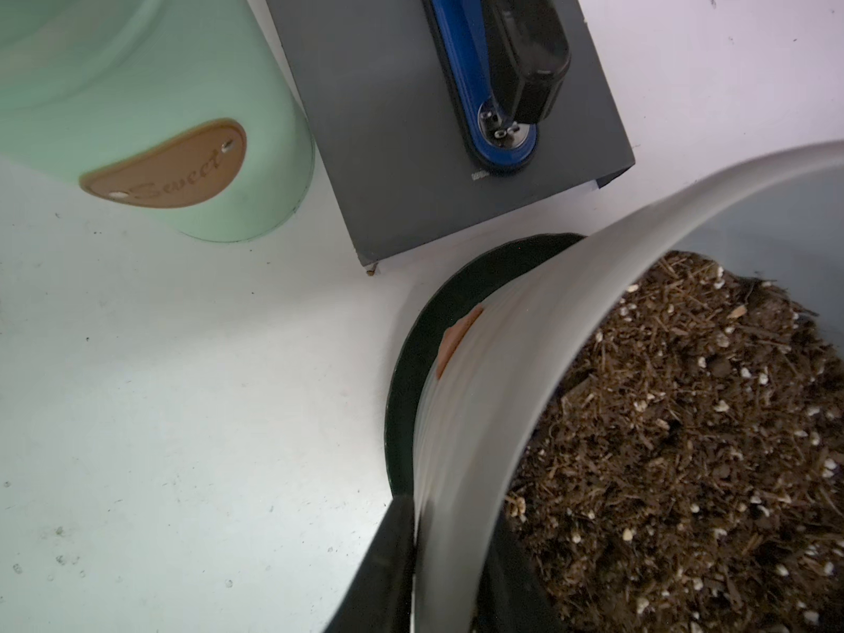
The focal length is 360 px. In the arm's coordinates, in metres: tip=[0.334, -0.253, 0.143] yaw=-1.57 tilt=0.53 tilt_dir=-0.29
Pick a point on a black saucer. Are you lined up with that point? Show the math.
Black saucer: pixel (423, 362)
Where the gripper would land: (447, 514)
Gap right in the image ≈ 0.006 m (measured parallel to the ground, though from here the point appears left of the landing spot)
Gap up in the image ≈ 0.027 m
Image right, in the arm's axes = (cos(yaw), sin(yaw)) = (cos(-1.57), sin(-1.57)) = (0.001, -1.000)
Image up, in the arm's axes = (-sin(yaw), cos(yaw)) = (1.000, 0.001)
Move = gap right · image right + gap up · image up = 0.006 · (0.001, -1.000) + 0.027 · (1.000, 0.001) = (0.027, -0.006) m
Target = tip + move = (0.334, -0.253) + (0.027, -0.006) = (0.361, -0.259) m
Distance to move = √(0.027² + (-0.006)²) = 0.028 m
Lined up (within 0.02 m)? 0.028 ≥ 0.02, so no
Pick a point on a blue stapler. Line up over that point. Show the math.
Blue stapler: pixel (500, 83)
Where the gripper would land: (447, 514)
Gap right in the image ≈ 0.033 m
Gap up in the image ≈ 0.147 m
Image right, in the arm's axes = (cos(yaw), sin(yaw)) = (cos(-1.57), sin(-1.57)) = (0.001, -1.000)
Image up, in the arm's axes = (-sin(yaw), cos(yaw)) = (1.000, 0.001)
Move = gap right · image right + gap up · image up = 0.033 · (0.001, -1.000) + 0.147 · (1.000, 0.001) = (0.147, -0.033) m
Target = tip + move = (0.334, -0.253) + (0.147, -0.033) = (0.481, -0.286) m
Distance to move = √(0.147² + (-0.033)²) = 0.151 m
Lined up to begin with (within 0.02 m)? 0.151 ≥ 0.02, so no
